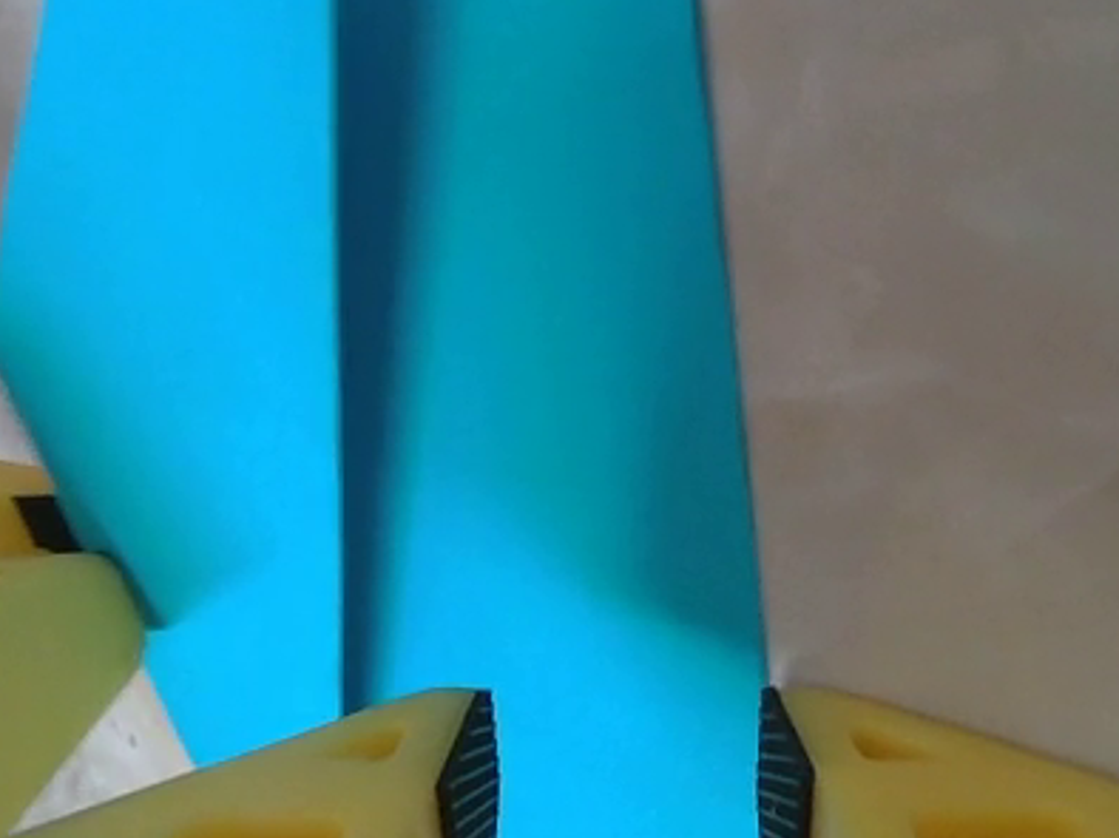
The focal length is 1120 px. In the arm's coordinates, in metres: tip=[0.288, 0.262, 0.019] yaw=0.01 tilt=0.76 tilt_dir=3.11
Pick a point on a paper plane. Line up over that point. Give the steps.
Paper plane: at (523, 251)
Where the gripper would land: (691, 691)
Gap right in the image ≈ -0.018 m
Gap up in the image ≈ 0.037 m
Image right, in the arm's axes = (cos(yaw), sin(yaw)) = (cos(0.01), sin(0.01)) = (1.000, 0.010)
Image up, in the arm's axes = (-sin(yaw), cos(yaw)) = (-0.010, 1.000)
Move = gap right * image right + gap up * image up = -0.018 * (1.000, 0.010) + 0.037 * (-0.010, 1.000) = (-0.018, 0.037) m
Goal = tip + move = (0.288, 0.262) + (-0.018, 0.037) = (0.270, 0.299) m
Length of the move = sqrt((-0.018)^2 + 0.037^2) = 0.041 m
Lined up already (within 0.02 m)? 0.041 >= 0.02, so no
